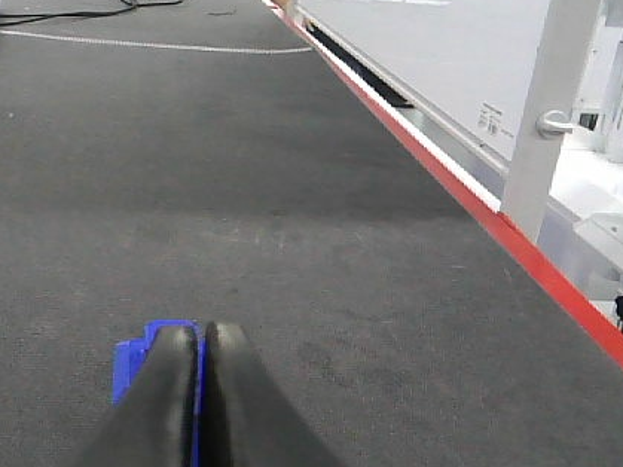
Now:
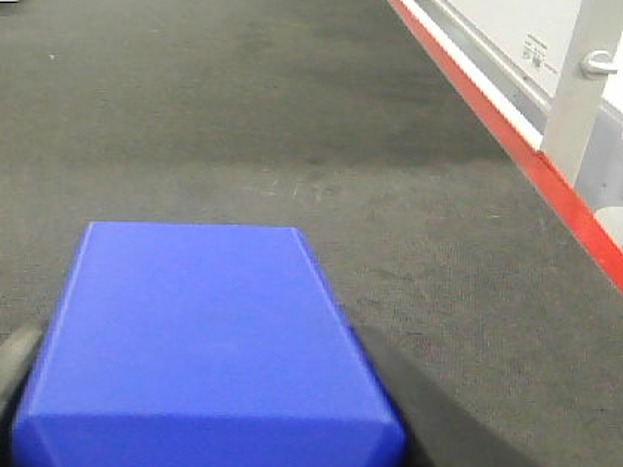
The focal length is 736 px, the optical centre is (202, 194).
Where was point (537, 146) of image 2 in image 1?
[497, 208]
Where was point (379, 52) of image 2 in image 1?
[339, 124]
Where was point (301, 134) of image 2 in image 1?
[262, 189]
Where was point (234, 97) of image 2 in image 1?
[195, 155]
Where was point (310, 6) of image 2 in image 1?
[270, 85]
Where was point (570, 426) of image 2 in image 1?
[553, 463]
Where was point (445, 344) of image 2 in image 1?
[417, 381]
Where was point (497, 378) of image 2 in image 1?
[473, 415]
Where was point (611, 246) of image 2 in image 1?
[579, 296]
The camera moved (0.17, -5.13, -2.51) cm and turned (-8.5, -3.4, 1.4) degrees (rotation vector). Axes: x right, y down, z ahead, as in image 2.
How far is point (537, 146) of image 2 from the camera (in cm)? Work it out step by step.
Same point in image 1: (497, 208)
Lens distortion: small
With the camera's turn undone = (497, 208) rotated by (8.5, 3.4, -1.4) degrees = (551, 89)
Shift in y = 89 - 146 = -57 px
Pixels from centre = 89 - 194 = -105 px
Depth = (focal length * move down - pixels from centre * move ahead) / shift = (736 * (-5.13) - (-105) * (-2.51)) / (-57) = (-3775.68 - 263.55) / (-57) = -4039.23 / (-57) = 70.9 cm
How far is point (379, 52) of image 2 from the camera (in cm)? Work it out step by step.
Same point in image 1: (339, 124)
Lens distortion: small
With the camera's turn undone = (339, 124) rotated by (8.5, 3.4, -1.4) degrees = (386, 6)
Shift in y = 6 - 52 = -46 px
Pixels from centre = 6 - 194 = -188 px
Depth = (focal length * move down - pixels from centre * move ahead) / shift = (736 * (-5.13) - (-188) * (-2.51)) / (-46) = (-3775.68 - 471.88) / (-46) = -4247.56 / (-46) = 92.3 cm
